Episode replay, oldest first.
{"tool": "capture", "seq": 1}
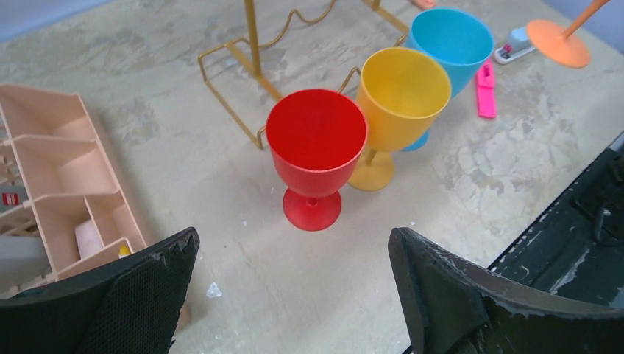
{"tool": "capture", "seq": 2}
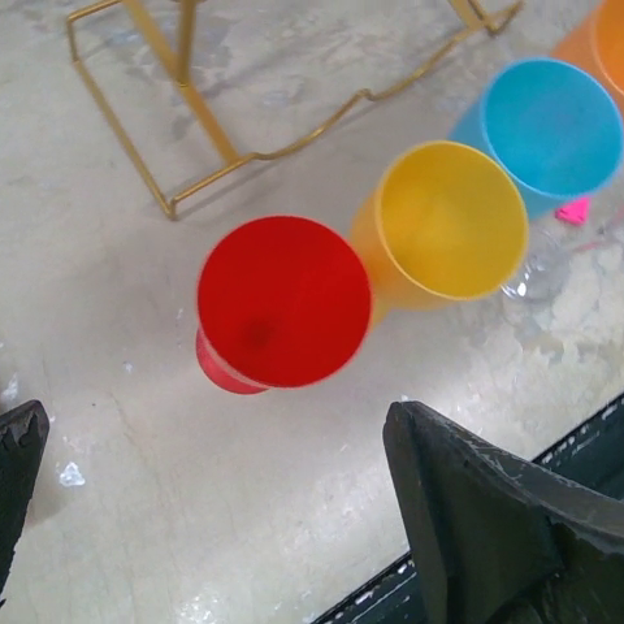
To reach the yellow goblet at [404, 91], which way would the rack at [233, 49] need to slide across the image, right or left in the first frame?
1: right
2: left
1

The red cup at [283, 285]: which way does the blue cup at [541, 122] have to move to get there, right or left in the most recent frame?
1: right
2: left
2

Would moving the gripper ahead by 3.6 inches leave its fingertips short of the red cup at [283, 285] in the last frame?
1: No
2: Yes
2

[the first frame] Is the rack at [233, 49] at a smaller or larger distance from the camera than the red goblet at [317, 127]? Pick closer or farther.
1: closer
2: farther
2

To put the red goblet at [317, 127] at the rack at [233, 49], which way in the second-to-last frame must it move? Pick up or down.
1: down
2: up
2

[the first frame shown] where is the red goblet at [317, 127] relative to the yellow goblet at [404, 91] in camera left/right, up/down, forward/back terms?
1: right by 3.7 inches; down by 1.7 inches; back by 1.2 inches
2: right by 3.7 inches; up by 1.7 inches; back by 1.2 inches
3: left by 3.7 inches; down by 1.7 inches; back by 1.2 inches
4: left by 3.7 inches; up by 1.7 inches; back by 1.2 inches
3

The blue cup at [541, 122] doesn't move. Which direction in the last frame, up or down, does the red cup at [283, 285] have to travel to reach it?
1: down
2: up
2

